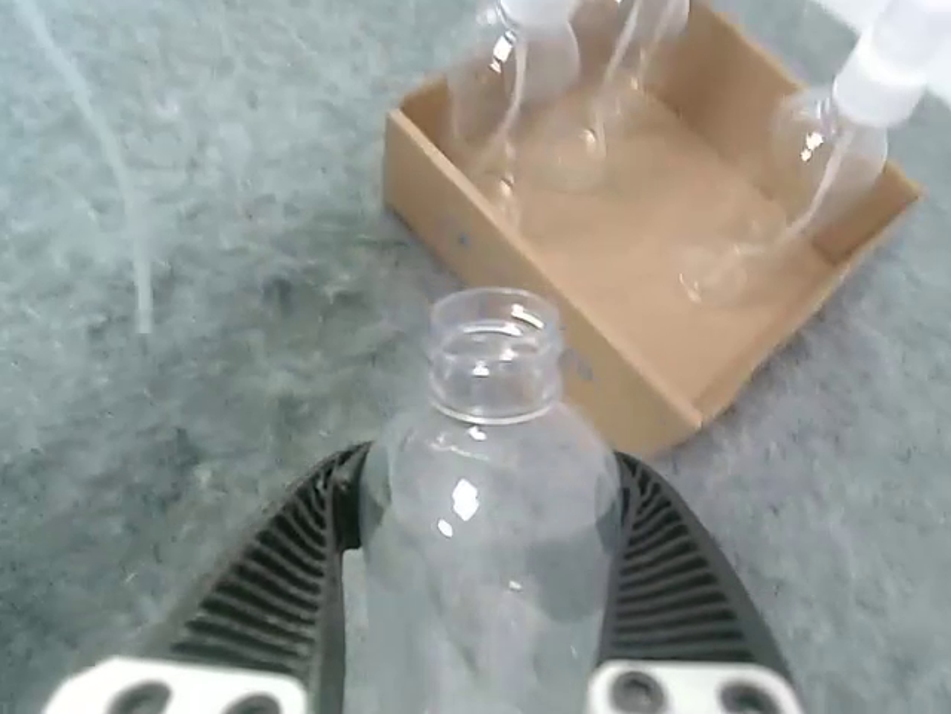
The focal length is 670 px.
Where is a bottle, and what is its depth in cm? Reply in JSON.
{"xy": [491, 506], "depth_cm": 11.2}
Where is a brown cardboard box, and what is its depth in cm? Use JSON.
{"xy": [688, 350], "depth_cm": 29.7}
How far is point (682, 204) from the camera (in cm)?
33.3
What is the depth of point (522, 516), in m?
0.112
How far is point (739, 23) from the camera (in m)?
0.408
